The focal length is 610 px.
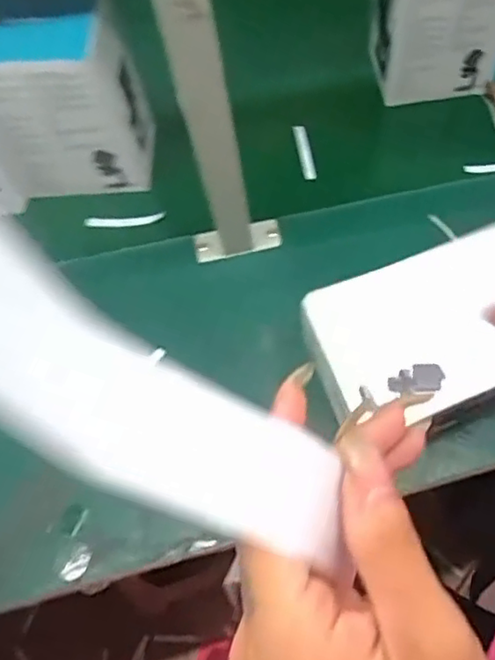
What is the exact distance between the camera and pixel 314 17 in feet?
3.235

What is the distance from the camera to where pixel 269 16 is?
98.6cm

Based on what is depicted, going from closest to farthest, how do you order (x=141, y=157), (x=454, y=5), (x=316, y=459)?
(x=316, y=459), (x=454, y=5), (x=141, y=157)

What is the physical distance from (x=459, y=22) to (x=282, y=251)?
0.357m

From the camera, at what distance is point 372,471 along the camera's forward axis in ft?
0.680

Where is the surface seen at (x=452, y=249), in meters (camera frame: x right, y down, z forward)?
(0.208, -0.083, 0.584)

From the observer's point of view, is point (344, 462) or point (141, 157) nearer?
point (344, 462)

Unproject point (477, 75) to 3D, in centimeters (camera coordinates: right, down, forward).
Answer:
(31.4, -34.8, 74.6)

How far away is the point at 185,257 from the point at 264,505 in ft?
1.893

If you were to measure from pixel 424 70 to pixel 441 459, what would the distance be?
491 millimetres

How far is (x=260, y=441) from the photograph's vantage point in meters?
0.190

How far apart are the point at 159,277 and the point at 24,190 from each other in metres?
0.207

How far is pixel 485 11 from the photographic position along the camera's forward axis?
643mm

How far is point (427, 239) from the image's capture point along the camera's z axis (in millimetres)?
710

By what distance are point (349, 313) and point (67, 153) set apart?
38.9 cm

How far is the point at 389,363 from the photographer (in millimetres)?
552

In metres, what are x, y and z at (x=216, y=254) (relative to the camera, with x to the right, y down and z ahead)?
(-0.032, -0.095, 0.737)

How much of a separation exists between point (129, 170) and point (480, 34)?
47.2 cm

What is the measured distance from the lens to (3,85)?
0.618 metres

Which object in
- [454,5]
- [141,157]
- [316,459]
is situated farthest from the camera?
[141,157]

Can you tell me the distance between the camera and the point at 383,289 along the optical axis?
1.913 feet

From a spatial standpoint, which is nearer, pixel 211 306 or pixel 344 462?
pixel 344 462

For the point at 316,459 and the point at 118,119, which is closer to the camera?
the point at 316,459
